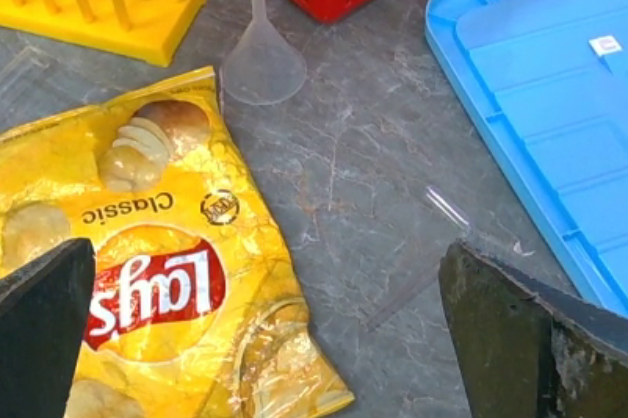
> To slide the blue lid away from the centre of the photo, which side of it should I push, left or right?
Left
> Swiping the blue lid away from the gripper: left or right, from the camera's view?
Right
